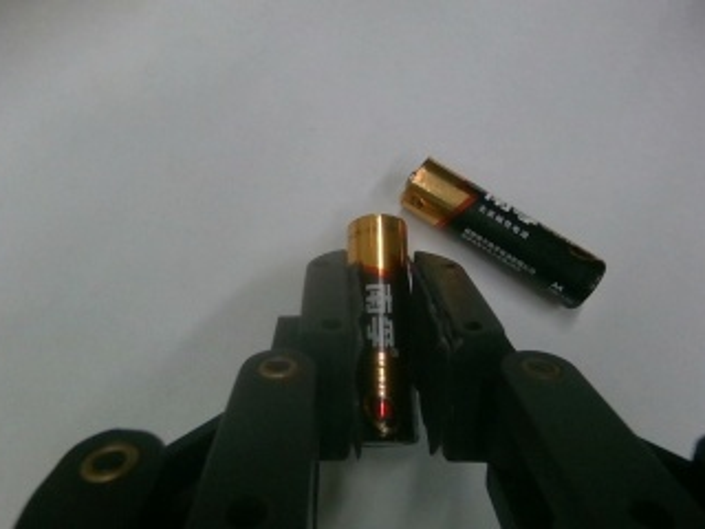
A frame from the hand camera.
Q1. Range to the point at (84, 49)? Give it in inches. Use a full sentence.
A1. The camera sees the point at (84, 49) at a depth of 5.2 inches.

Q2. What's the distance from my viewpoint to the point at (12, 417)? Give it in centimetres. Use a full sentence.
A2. The estimated depth of the point at (12, 417) from the camera is 9.4 centimetres.

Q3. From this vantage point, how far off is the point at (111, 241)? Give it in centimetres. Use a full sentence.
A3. In camera coordinates, the point at (111, 241) has a depth of 11.2 centimetres.

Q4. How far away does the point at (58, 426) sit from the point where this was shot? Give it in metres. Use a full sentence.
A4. Measured from the camera, the point at (58, 426) is 0.095 metres away.

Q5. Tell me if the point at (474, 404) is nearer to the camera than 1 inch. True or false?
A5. False.

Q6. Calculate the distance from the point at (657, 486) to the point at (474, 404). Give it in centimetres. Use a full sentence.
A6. The estimated distance from the point at (474, 404) to the point at (657, 486) is 2.6 centimetres.

